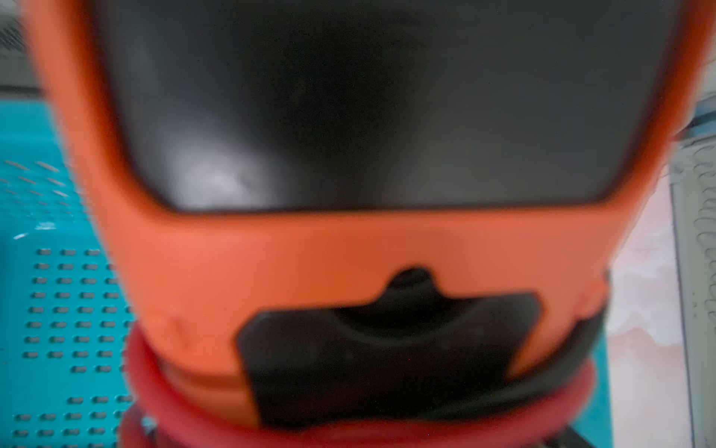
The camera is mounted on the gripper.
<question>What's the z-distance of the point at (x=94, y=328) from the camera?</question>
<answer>17.0cm</answer>
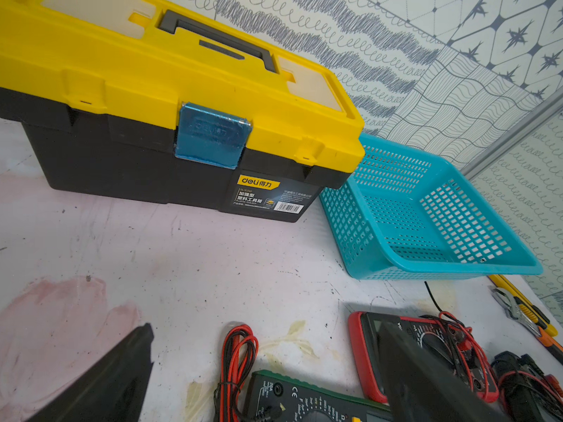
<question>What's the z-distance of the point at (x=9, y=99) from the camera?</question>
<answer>16.7cm</answer>
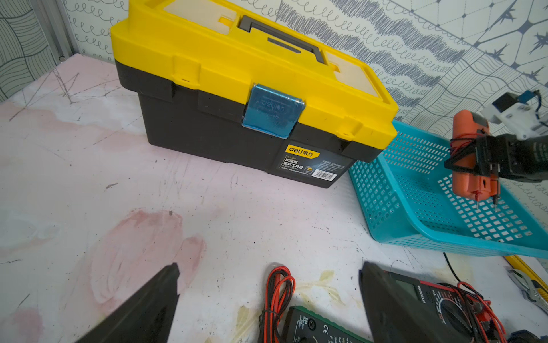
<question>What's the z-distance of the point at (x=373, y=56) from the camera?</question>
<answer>42.5cm</answer>
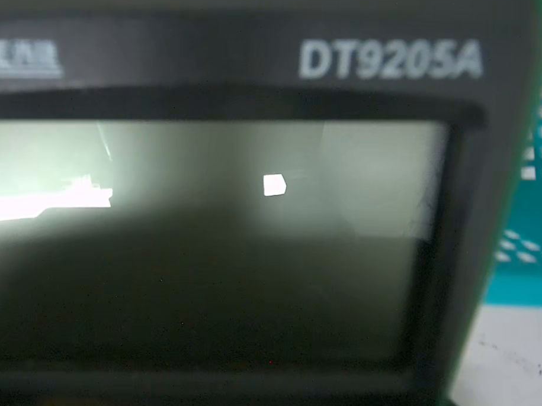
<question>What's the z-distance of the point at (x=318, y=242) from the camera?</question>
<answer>6.0cm</answer>
